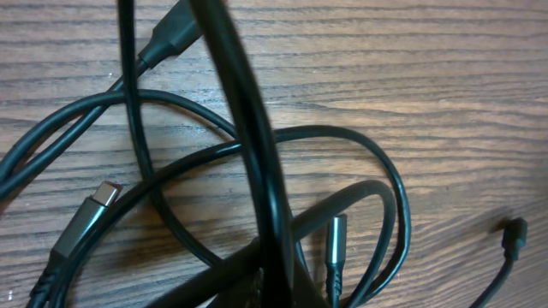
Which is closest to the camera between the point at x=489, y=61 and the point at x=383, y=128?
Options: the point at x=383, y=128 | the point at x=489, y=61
the point at x=383, y=128
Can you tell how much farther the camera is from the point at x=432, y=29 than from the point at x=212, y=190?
2 inches
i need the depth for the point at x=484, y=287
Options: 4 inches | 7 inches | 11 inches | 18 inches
7 inches
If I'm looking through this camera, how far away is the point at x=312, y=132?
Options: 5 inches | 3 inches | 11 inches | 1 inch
5 inches
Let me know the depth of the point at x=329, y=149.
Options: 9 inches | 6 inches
6 inches
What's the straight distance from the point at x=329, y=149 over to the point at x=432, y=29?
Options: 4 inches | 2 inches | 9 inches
4 inches
